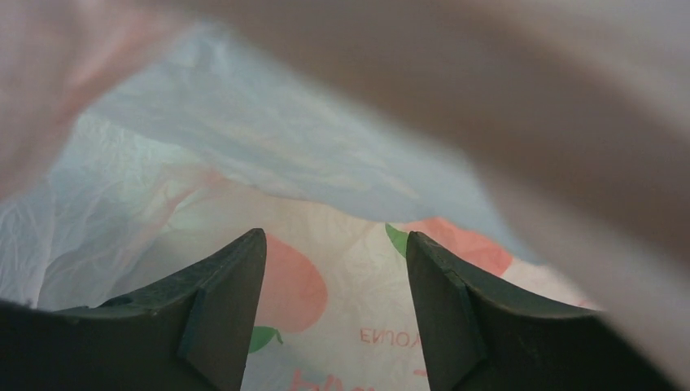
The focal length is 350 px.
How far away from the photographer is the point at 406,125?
0.237 metres

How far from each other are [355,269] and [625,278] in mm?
162

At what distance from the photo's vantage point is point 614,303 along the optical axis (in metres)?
0.205

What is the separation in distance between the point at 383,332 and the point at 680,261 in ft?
0.605

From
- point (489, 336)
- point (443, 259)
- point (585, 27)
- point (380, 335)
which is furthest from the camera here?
point (585, 27)

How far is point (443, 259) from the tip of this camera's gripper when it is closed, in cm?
5.4

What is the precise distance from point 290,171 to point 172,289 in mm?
158

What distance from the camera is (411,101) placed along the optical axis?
23.8 centimetres

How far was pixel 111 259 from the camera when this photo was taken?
8.78 inches

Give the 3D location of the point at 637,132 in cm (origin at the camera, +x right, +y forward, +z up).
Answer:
(20.0, 23.7, 4.2)

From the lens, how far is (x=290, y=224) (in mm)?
229

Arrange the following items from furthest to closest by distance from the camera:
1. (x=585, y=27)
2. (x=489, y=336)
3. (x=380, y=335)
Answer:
1. (x=585, y=27)
2. (x=380, y=335)
3. (x=489, y=336)

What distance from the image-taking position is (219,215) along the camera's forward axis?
0.766 feet

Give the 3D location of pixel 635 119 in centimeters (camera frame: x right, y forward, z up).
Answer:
(20.1, 24.0, 5.2)

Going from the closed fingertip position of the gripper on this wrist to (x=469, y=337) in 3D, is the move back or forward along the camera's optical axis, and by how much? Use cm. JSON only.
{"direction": "back", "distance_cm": 7.0}

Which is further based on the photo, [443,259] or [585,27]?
[585,27]

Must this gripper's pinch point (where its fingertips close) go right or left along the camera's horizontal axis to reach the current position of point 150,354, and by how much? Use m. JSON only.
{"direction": "left", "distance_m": 0.029}

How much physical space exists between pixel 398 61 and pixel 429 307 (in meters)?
0.185

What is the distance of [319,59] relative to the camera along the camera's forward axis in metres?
0.250

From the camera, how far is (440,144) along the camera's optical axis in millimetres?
237

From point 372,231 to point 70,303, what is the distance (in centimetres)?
19.3

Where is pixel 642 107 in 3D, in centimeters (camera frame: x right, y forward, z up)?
(20.8, 24.2, 6.0)

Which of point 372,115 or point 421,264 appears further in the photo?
point 372,115

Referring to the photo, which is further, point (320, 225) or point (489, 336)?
point (320, 225)

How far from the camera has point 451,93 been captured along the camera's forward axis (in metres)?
0.241

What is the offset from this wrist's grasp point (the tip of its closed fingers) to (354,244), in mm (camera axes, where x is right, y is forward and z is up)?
(11, 74, -13)

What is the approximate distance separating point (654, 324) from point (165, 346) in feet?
0.236
